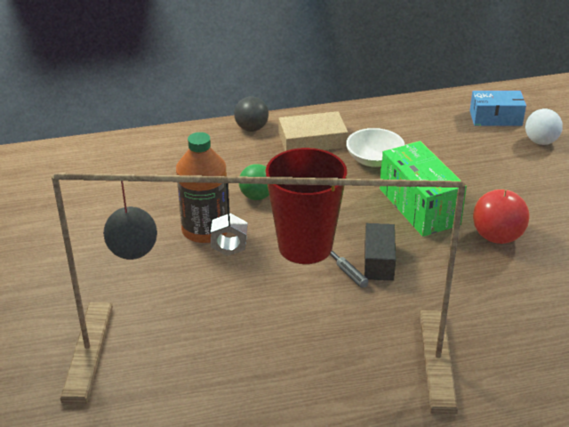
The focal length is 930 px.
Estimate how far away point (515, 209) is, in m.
1.247
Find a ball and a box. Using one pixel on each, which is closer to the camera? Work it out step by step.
Ball: at (543, 126), depth ≈ 144.8 cm
Box: at (420, 201), depth ≈ 127.9 cm
Comparison: 127.9 < 144.8
Closer to the camera: box
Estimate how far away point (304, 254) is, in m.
1.018
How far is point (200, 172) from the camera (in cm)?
122.8
